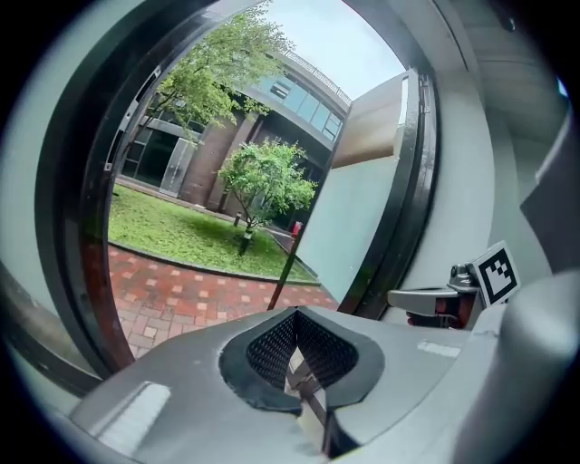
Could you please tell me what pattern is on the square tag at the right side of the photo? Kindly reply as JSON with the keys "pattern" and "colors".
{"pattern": "blocky square marker", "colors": ["black", "white"]}

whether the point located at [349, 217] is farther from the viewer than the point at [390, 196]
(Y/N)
Y.

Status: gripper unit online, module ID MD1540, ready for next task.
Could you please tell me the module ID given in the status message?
MD1540

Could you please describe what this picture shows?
A wide-angle view from a gripper camera looks out through an open, dark-framed doorway onto a brick path, a lawn with green trees and a building beyond.

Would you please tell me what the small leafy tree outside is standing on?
The green lawn

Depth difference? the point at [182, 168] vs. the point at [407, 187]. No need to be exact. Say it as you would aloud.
Four hundred thirteen centimetres.

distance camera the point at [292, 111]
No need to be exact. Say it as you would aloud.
Five hundred thirty centimetres.

